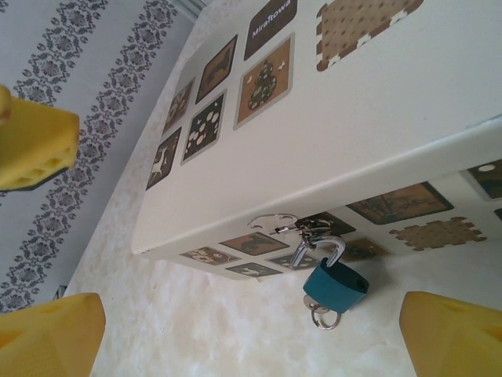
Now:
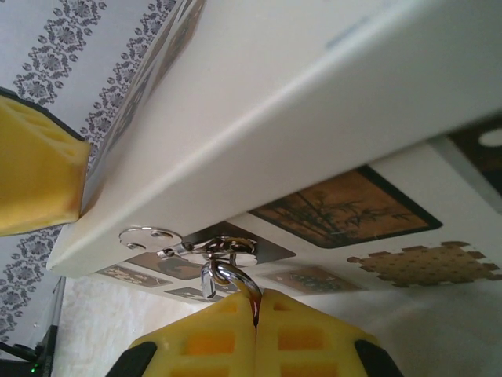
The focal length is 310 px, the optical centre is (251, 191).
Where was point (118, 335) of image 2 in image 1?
[145, 337]
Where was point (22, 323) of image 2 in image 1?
hidden
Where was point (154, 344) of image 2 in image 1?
on the gripper
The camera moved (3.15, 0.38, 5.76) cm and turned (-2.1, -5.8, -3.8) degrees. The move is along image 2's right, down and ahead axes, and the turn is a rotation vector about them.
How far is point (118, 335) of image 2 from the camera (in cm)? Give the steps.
Same point in image 1: (145, 337)
Lens distortion: small
Without the rotation = (145, 337) rotated by (2.1, 5.8, 3.8) degrees = (172, 313)
Disparity in x = 172 - 118 = 54 px
Pixels from centre = 172 - 251 = -79 px
Depth = (focal length * move right - pixels from centre * move ahead) / disparity = (310 * 3.15 - (-79) * 5.76) / 54 = (976.5 - (-455.04)) / 54 = 1431.54 / 54 = 26.5 cm
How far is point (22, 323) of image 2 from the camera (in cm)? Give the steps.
Same point in image 1: hidden, so can't triangulate
Depth ≈ 66.2 cm
